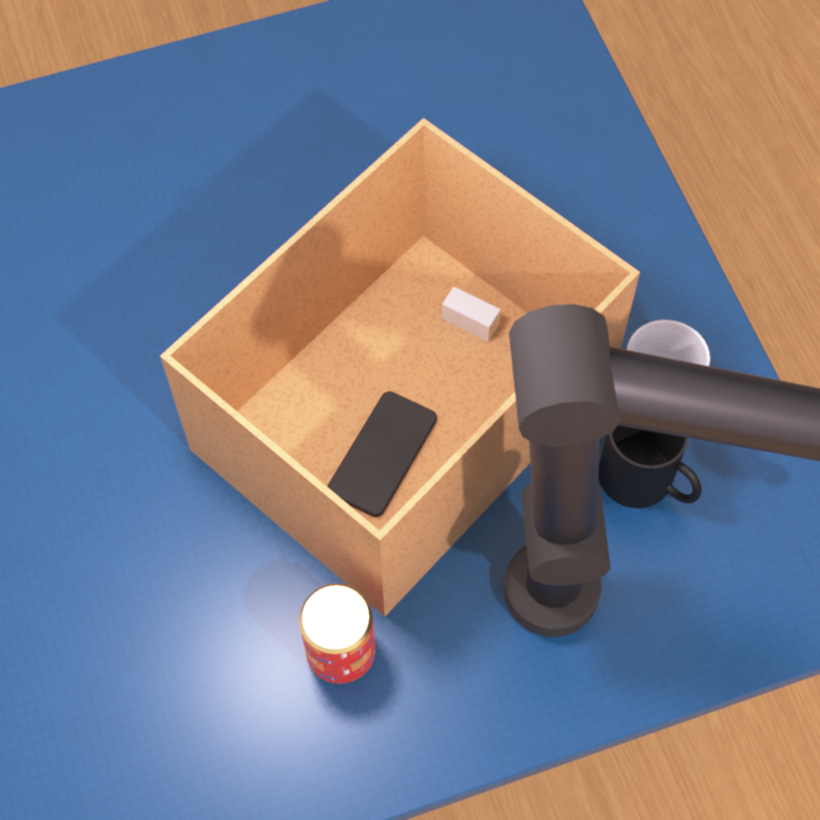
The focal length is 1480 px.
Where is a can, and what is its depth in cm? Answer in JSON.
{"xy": [338, 633], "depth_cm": 147.6}
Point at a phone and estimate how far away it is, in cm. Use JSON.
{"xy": [382, 453], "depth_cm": 167.5}
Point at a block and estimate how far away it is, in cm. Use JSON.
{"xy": [471, 313], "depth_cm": 172.7}
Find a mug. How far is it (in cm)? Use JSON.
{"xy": [640, 479], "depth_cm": 158.6}
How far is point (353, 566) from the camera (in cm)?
154.0
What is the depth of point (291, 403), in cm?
171.4
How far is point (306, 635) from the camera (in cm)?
147.7
